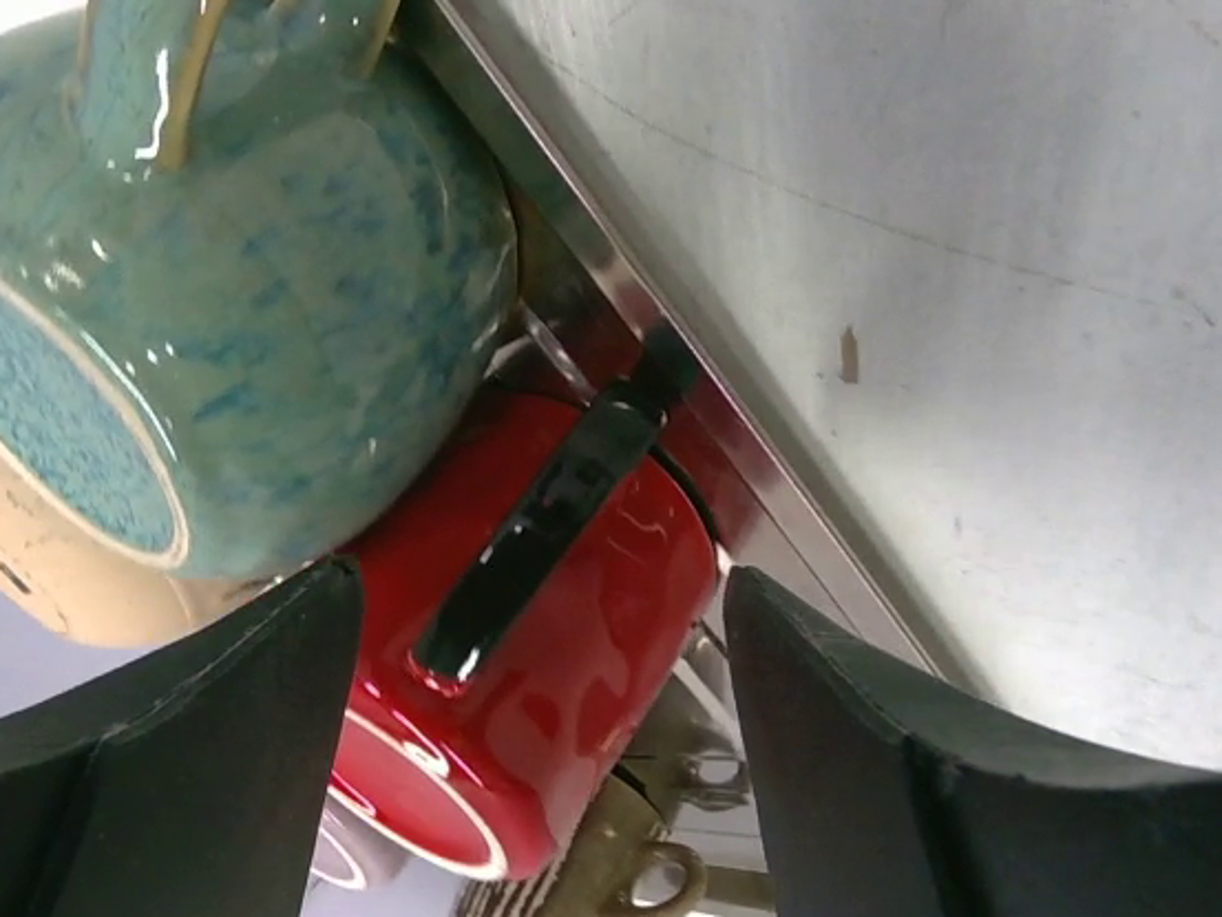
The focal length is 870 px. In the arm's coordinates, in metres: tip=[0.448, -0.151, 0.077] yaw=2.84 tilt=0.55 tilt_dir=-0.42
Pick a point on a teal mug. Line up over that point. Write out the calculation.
Teal mug: at (191, 235)
Spot straight below the gripper: (619, 480)
Offset right in the image: about -0.050 m
Offset up in the image: about 0.056 m
Image right, in the arm's axes = (cos(yaw), sin(yaw)) = (cos(2.84), sin(2.84)) = (-0.955, 0.297)
Image up, in the arm's axes = (-sin(yaw), cos(yaw)) = (-0.297, -0.955)
Move = offset right * image right + offset up * image up = -0.050 * (-0.955, 0.297) + 0.056 * (-0.297, -0.955) = (0.031, -0.068) m
Goal = tip + move = (0.448, -0.151) + (0.031, -0.068) = (0.479, -0.219) m
Length of the move = sqrt(0.031^2 + (-0.068)^2) = 0.075 m
Lined up already (within 0.02 m)? 0.075 >= 0.02, so no
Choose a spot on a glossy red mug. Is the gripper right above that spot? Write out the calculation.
Glossy red mug: at (540, 577)
Spot straight below the gripper: (619, 480)
Offset right in the image: about -0.004 m
Offset up in the image: about -0.010 m
Image right, in the arm's axes = (cos(yaw), sin(yaw)) = (cos(2.84), sin(2.84)) = (-0.955, 0.297)
Image up, in the arm's axes = (-sin(yaw), cos(yaw)) = (-0.297, -0.955)
Move = offset right * image right + offset up * image up = -0.004 * (-0.955, 0.297) + (-0.010) * (-0.297, -0.955) = (0.007, 0.008) m
Goal = tip + move = (0.448, -0.151) + (0.007, 0.008) = (0.455, -0.143) m
Length of the move = sqrt(0.007^2 + 0.008^2) = 0.011 m
Lined up (within 0.02 m)? 0.011 < 0.02, so yes
